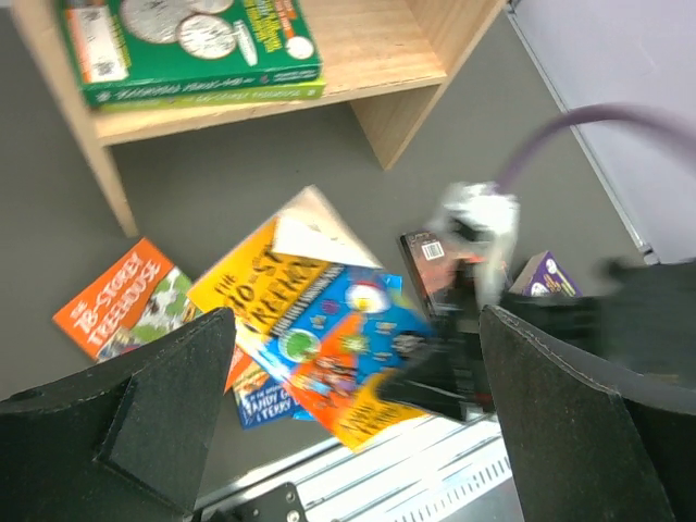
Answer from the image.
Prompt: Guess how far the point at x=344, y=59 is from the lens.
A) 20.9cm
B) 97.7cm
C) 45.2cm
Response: C

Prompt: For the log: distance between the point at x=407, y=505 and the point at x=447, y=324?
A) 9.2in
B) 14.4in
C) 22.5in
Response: B

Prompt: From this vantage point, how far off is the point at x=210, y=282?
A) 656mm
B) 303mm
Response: B

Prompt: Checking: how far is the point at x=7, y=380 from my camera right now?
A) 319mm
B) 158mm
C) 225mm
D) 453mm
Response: D

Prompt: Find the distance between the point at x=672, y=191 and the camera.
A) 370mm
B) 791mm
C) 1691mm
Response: B

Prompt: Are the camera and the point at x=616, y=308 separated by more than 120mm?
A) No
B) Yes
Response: B

